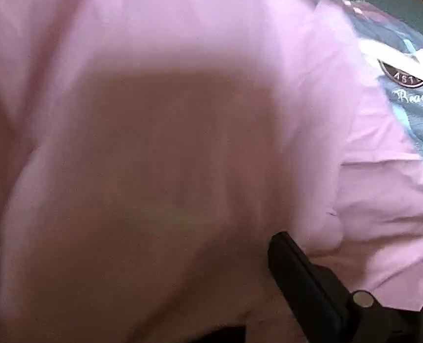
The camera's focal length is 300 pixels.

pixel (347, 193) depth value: 15.3 cm.
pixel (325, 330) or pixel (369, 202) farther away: Pixel (369, 202).
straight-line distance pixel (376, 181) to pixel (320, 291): 10.0 cm.
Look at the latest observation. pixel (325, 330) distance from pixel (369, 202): 9.3 cm.
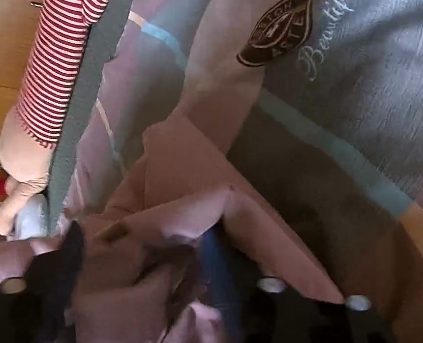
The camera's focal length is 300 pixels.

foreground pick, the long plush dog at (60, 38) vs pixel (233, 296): Pixel (233, 296).
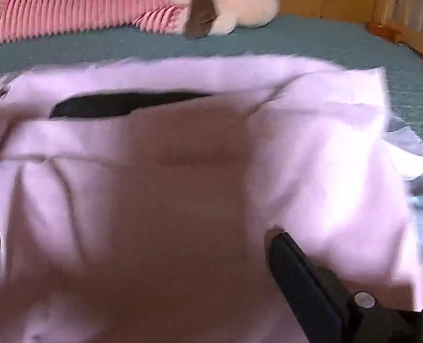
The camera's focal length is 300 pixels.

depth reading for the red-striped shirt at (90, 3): 68.1 cm.
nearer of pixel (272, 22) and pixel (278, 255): Pixel (278, 255).
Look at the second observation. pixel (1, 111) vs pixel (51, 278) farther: Pixel (1, 111).
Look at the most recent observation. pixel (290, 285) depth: 10.1 cm.
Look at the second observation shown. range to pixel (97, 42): 62.9 cm.
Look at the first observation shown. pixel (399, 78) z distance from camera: 32.2 cm.
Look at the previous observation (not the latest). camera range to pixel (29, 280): 6.8 cm.
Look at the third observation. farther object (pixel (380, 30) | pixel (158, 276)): Pixel (380, 30).
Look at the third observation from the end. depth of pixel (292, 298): 9.6 cm.
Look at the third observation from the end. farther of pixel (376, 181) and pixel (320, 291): Pixel (376, 181).
